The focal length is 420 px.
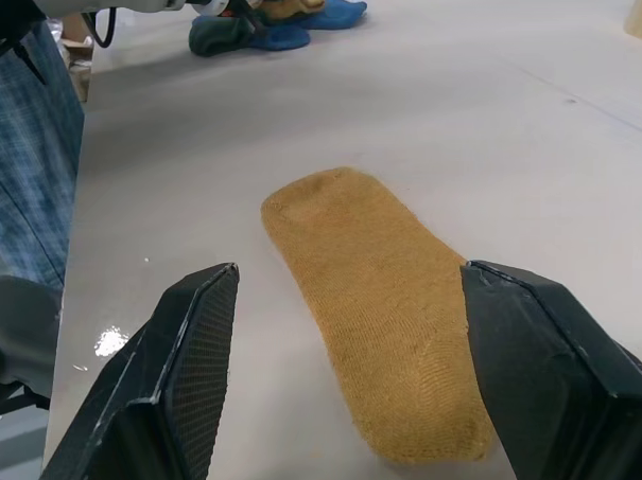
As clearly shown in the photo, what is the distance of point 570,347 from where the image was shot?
6.4 centimetres

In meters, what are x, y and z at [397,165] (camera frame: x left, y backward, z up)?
(-0.047, -0.261, 0.046)

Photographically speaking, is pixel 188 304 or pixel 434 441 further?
pixel 434 441

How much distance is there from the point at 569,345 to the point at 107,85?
429 millimetres

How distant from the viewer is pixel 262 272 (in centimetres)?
19.8

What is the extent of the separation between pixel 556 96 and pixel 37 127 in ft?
2.740

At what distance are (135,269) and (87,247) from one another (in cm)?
3.8

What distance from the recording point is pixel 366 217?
21.8 cm

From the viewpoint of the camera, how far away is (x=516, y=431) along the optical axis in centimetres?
7.4

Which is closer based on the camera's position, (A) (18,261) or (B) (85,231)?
(B) (85,231)

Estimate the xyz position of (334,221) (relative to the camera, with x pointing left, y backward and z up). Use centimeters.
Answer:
(-0.7, -21.7, 0.9)

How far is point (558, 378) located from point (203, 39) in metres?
0.446

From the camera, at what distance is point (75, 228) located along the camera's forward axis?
0.234 m

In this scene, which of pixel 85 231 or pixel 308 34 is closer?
pixel 85 231

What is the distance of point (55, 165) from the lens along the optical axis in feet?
2.660

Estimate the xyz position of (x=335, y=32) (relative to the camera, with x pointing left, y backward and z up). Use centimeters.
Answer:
(-1.6, -46.3, 23.1)

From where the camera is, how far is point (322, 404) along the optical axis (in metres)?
0.145

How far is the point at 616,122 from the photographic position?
29.7 cm

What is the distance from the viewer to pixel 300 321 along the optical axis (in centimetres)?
17.4

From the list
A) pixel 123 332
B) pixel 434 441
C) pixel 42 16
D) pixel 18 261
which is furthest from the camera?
pixel 18 261

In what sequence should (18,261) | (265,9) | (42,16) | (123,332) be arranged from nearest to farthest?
(123,332) → (42,16) → (265,9) → (18,261)
